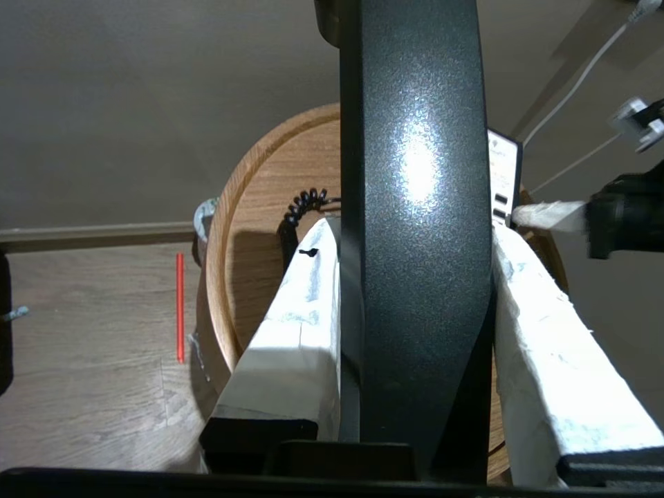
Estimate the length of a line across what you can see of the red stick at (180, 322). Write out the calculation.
Physical size ~ 24.1 cm
Endpoints: (180, 252), (180, 363)
Size in pixels = 363 - 252 = 111 px
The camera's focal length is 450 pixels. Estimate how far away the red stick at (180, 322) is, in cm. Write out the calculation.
Depth = focal length * physical size / size in pixels = 450 * 24.1 / 111 = 97.7 cm
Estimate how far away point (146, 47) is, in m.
0.468
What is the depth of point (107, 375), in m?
0.816
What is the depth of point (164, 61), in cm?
49.1
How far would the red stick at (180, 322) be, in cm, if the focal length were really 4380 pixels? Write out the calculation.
Depth = focal length * physical size / size in pixels = 4380 * 24.1 / 111 = 951.0 cm
